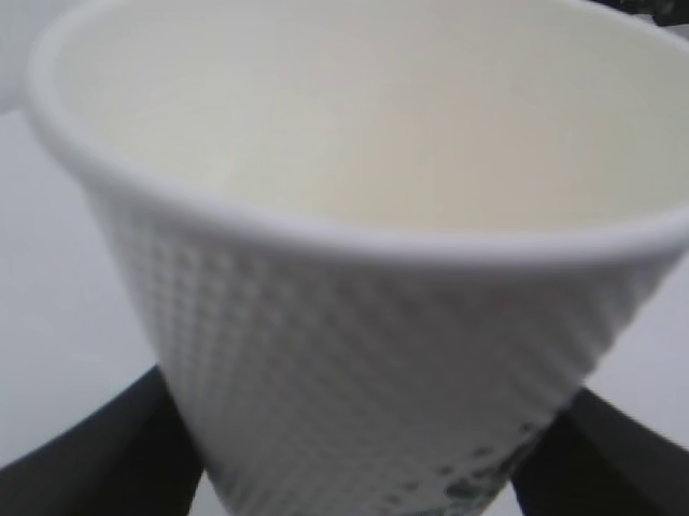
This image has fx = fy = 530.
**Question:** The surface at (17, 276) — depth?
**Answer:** 28.6 centimeters or so.

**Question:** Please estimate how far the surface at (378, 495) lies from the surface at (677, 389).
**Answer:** It's about 26.1 centimeters.

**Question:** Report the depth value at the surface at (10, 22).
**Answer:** Roughly 40.4 centimeters.

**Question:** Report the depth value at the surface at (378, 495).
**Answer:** Roughly 7.5 centimeters.

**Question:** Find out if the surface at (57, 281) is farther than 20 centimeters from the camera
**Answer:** Yep

